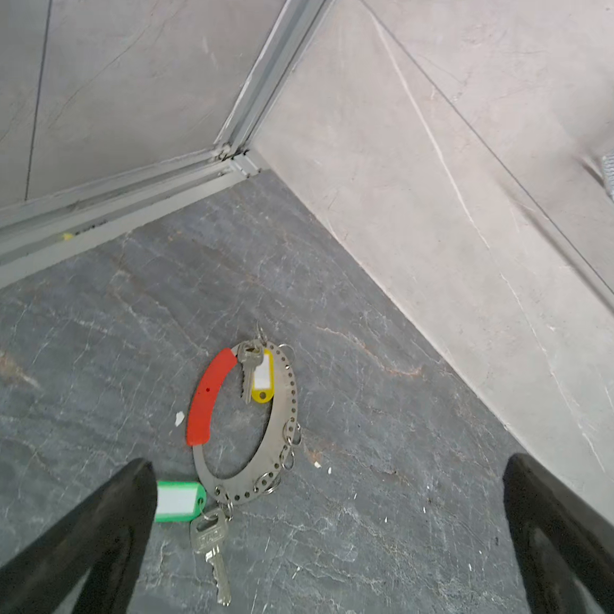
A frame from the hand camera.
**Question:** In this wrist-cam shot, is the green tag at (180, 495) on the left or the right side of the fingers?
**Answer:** The lateral correction needed for the green tag at (180, 495) is to the left.

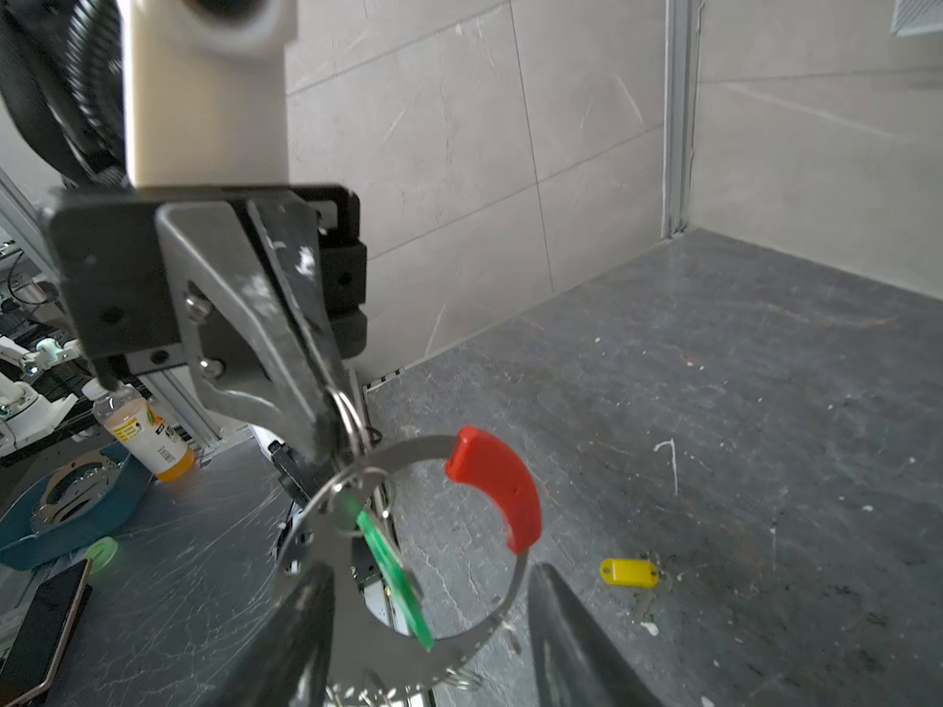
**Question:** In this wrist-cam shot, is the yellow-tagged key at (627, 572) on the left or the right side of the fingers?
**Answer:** The lateral correction needed for the yellow-tagged key at (627, 572) is to the right.

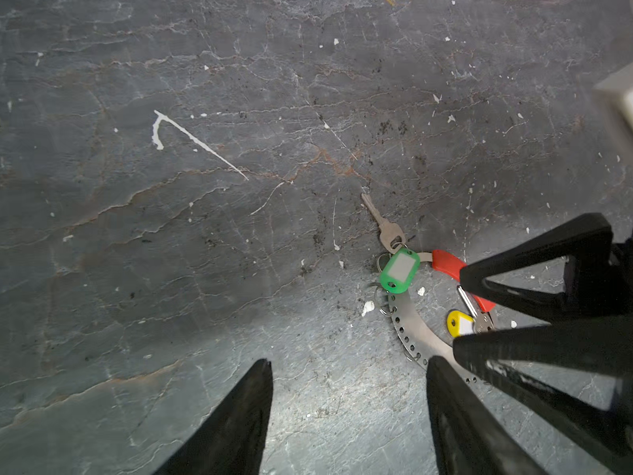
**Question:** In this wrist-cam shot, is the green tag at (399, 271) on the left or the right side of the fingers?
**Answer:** The lateral correction needed for the green tag at (399, 271) is to the right.

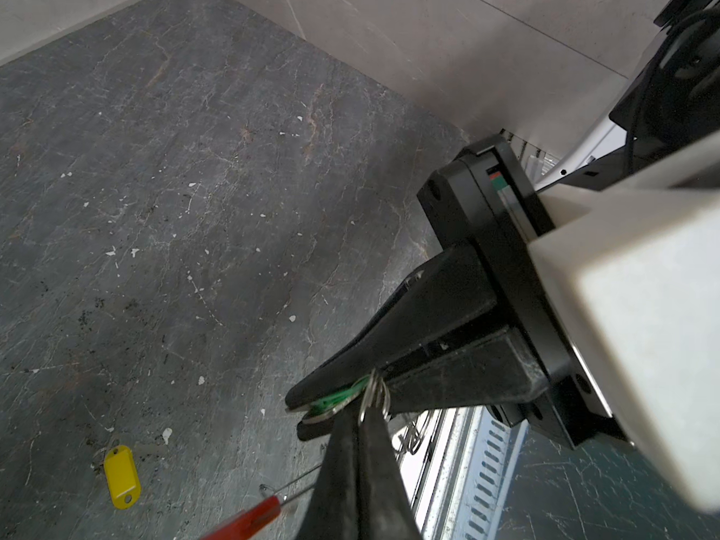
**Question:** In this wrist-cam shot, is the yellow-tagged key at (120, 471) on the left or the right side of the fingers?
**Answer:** The lateral correction needed for the yellow-tagged key at (120, 471) is to the left.

